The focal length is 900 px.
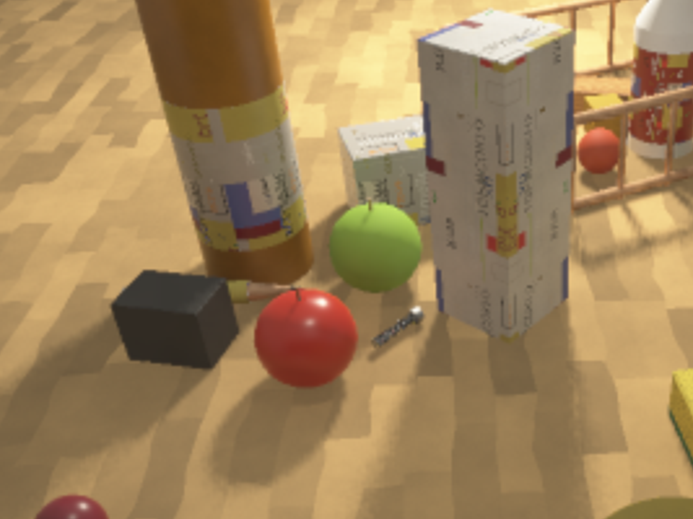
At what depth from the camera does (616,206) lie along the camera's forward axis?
2.602 feet

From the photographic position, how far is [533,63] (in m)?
0.552

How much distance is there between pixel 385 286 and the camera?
69.6 centimetres

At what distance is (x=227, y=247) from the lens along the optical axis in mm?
720

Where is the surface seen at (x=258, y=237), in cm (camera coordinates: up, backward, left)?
(1.6, -71.3, 6.5)

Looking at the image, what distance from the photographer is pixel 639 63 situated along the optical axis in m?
0.833

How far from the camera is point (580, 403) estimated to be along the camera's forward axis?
0.580 m

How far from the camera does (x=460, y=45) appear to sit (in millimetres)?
562

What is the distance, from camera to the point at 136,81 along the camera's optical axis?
1.159 metres

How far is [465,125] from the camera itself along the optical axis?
22.78 inches
